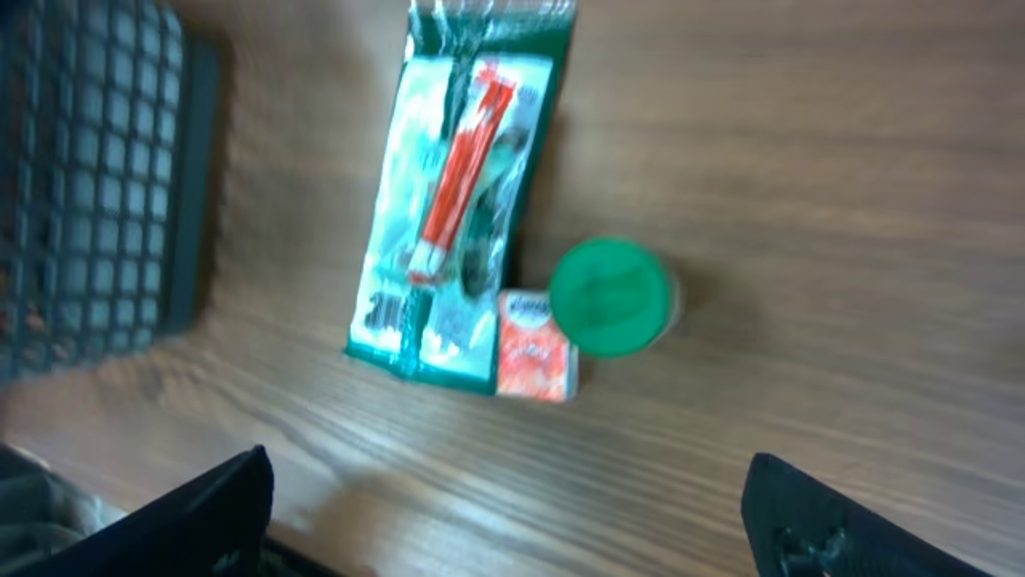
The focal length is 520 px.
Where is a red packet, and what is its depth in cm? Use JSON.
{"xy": [535, 350], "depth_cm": 35.8}
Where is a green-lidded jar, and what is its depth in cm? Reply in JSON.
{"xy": [617, 298], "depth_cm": 27.8}
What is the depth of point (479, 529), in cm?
40.6
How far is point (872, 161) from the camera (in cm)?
30.0
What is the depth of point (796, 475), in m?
0.081
